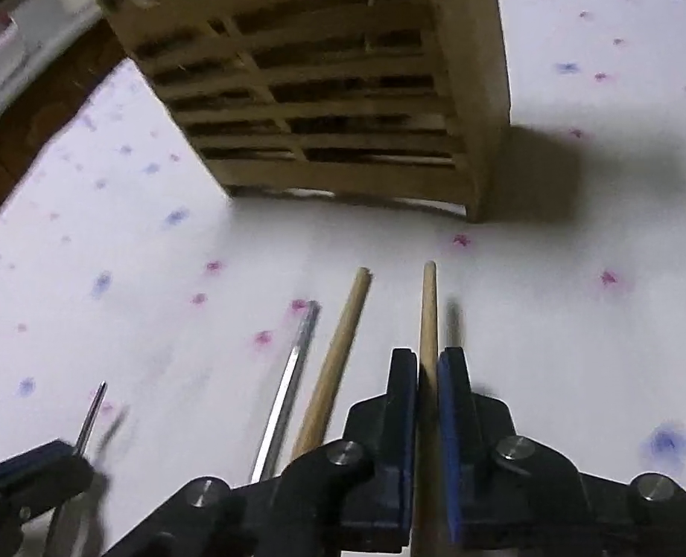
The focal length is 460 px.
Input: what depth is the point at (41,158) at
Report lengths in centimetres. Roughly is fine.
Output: roughly 43 cm
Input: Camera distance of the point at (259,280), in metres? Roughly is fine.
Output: roughly 0.19 m
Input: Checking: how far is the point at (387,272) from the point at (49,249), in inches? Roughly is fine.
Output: roughly 11 in
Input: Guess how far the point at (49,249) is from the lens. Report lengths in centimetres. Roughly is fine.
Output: roughly 29 cm
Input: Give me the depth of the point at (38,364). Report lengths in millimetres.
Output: roughly 219 mm
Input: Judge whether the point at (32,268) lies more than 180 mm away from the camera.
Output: yes
